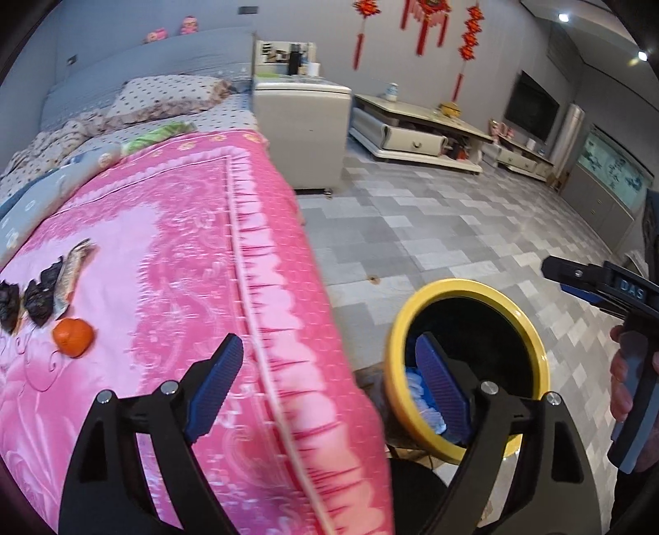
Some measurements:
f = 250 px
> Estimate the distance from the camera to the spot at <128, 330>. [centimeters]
18.6 cm
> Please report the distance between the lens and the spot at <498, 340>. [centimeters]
35.0 cm
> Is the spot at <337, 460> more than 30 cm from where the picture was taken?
No
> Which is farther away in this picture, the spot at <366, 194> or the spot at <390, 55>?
The spot at <390, 55>
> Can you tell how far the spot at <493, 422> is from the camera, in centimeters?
5.2 cm
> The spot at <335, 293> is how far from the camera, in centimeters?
90.6 cm
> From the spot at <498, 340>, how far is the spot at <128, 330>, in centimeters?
51.9 cm
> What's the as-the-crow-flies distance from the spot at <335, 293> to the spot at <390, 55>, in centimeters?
231.2 cm
